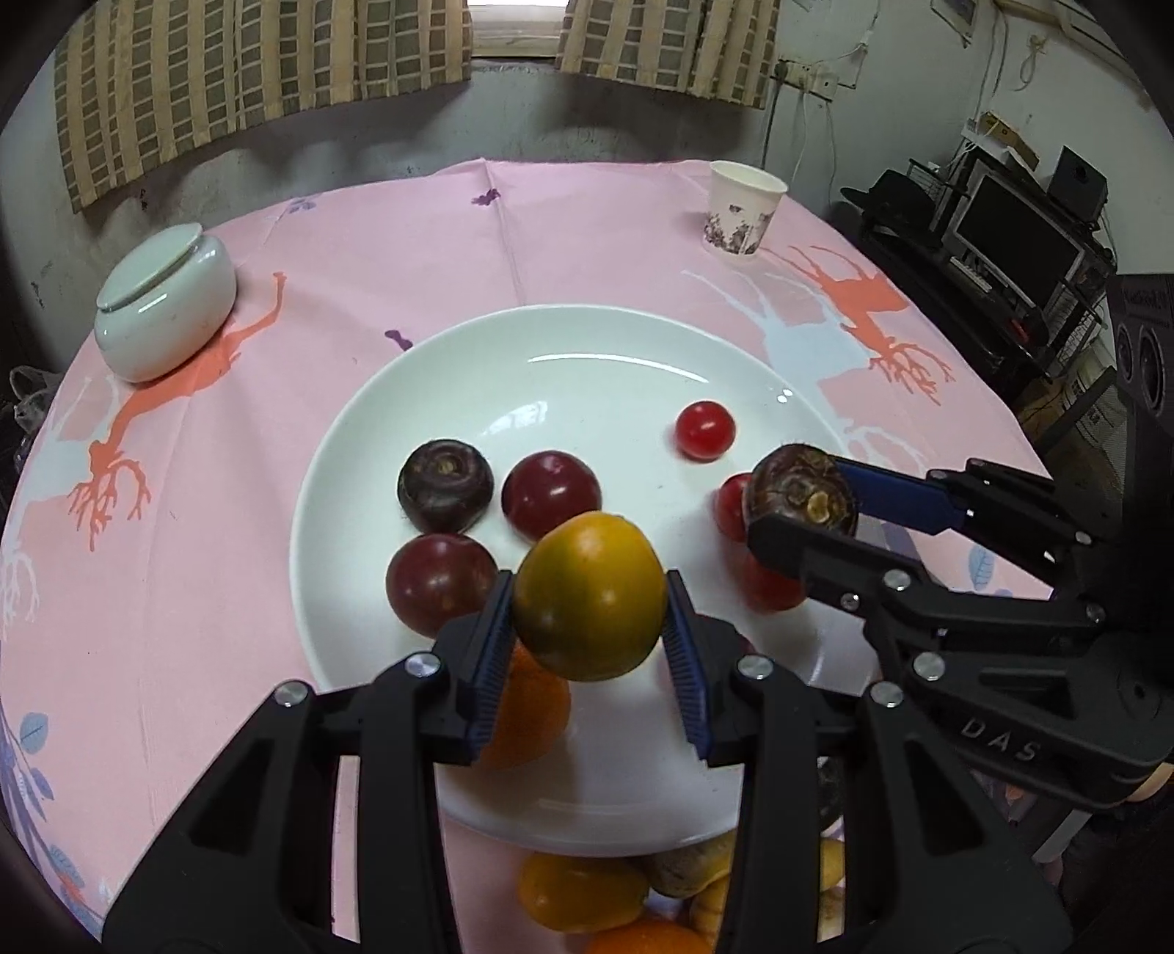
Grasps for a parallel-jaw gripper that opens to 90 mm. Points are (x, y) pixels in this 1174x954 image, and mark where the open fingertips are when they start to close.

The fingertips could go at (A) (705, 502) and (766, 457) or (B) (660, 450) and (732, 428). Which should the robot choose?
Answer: B

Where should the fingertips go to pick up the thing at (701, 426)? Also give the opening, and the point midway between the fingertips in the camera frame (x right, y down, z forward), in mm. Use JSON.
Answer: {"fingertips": [[655, 435], [740, 443]], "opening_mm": 47, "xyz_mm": [57, -14, 226]}

